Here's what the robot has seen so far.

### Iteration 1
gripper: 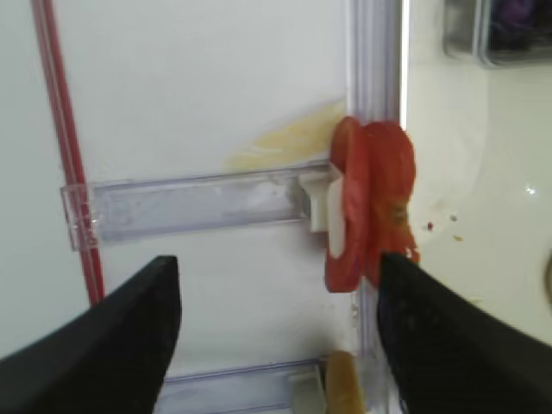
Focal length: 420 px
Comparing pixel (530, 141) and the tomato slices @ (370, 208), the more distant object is pixel (530, 141).

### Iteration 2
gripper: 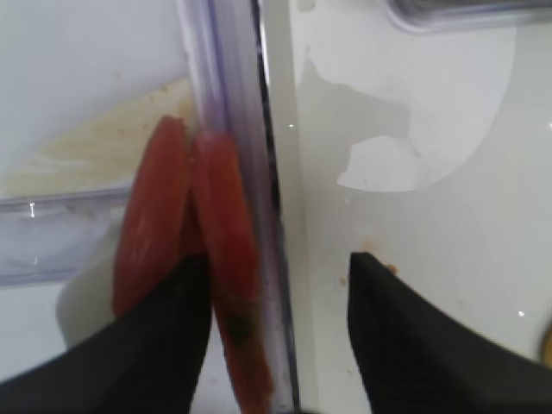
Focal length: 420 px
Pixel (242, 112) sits 5 in from the camera.
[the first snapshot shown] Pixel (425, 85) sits 10 in from the camera.

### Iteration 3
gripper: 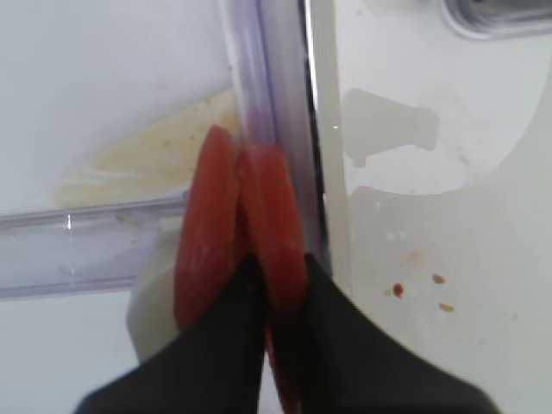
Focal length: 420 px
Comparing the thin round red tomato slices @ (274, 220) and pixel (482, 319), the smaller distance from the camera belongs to the thin round red tomato slices @ (274, 220).
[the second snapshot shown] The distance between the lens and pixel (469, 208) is 6 in.
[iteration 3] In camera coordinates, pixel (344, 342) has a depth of 3 in.
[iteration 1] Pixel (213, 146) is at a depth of 10 in.
